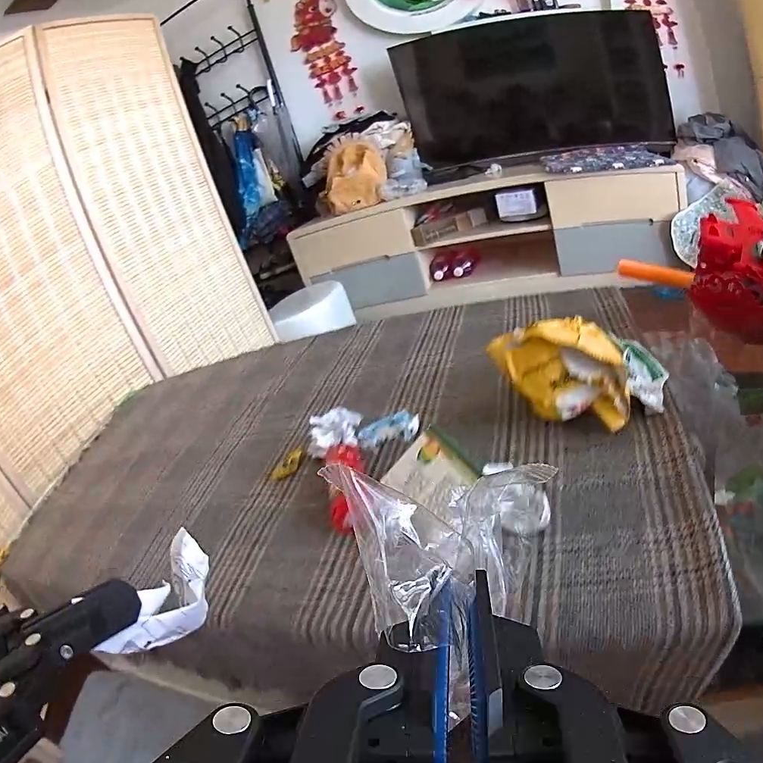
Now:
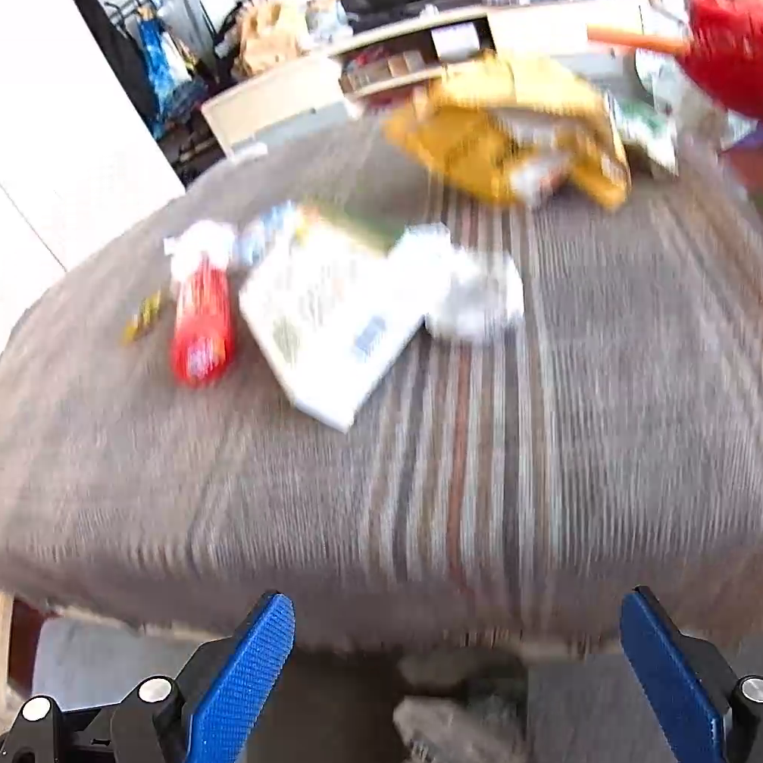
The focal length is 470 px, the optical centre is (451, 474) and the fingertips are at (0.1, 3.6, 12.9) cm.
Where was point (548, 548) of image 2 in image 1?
[549, 645]
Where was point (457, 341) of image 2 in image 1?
[513, 531]
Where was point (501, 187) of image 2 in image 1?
[549, 402]
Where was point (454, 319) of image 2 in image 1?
[513, 520]
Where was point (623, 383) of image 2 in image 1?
[596, 559]
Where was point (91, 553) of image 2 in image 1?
[258, 625]
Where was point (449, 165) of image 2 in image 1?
[522, 378]
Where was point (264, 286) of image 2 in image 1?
[399, 478]
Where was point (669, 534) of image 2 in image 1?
[609, 639]
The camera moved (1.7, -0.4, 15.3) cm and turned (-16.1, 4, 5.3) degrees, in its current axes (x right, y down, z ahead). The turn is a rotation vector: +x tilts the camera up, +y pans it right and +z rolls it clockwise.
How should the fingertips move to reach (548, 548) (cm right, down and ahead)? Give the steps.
In image 1: (549, 645)
Lens distortion: too large to triangulate
Estimated depth ≈ 13.5 cm
Right of the camera = (x - centre x) × depth / focal length = (548 - 451) × 13.5 / 470 = 2.8 cm
Down from the camera = (y - centre y) × depth / focal length = (548 - 474) × 13.5 / 470 = 2.1 cm
From the fingertips = (right, down, depth) - fingertips = (2.8, 2.1, 13.5) - (0.1, 3.6, 12.9) = (2.7, -1.5, 0.6) cm
Between the fingers? maybe
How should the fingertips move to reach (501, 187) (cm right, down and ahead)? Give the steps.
In image 1: (549, 402)
Lens distortion: too large to triangulate
Estimated depth ≈ 21.4 cm
Right of the camera ≈ 2.6 cm
Down from the camera ≈ -15.2 cm
From the fingertips = (right, down, depth) - fingertips = (2.6, -15.2, 21.4) - (0.1, 3.6, 12.9) = (2.5, -18.8, 8.5) cm
Between the fingers? no
